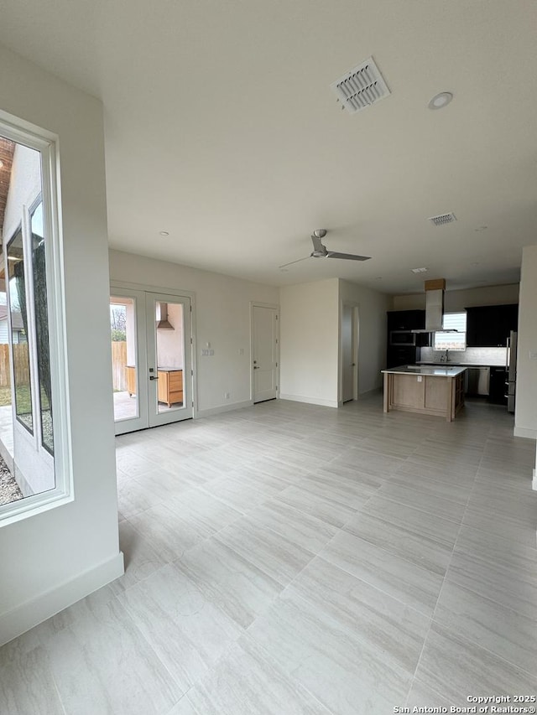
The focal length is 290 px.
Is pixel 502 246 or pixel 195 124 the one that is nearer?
pixel 195 124

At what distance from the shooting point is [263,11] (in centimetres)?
118

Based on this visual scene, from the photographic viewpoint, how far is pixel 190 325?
5238 mm

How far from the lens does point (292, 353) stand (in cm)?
698

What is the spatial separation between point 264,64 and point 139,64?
2.01ft

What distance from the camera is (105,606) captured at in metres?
1.58

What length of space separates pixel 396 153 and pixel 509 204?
1646 mm

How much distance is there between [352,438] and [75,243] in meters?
4.00

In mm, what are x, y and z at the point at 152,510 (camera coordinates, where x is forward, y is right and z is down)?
(2492, -999, 1313)

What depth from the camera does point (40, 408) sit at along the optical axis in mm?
1767

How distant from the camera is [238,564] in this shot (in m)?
1.88

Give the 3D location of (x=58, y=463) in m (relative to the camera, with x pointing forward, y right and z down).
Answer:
(1.59, -1.15, 0.58)

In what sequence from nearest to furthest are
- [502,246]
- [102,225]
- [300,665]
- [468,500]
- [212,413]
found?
1. [300,665]
2. [102,225]
3. [468,500]
4. [502,246]
5. [212,413]

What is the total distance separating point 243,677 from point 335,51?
9.28 ft

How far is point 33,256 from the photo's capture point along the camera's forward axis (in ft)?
5.51

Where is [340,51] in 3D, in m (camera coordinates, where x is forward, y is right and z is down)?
(1.35, 0.33, -1.42)

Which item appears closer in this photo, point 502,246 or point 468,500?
point 468,500

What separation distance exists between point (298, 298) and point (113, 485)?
5.76 meters

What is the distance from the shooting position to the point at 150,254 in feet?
14.8

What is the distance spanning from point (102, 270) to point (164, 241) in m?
2.63

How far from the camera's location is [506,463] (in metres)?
3.38

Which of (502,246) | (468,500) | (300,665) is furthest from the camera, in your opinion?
(502,246)

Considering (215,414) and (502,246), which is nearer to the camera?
(502,246)
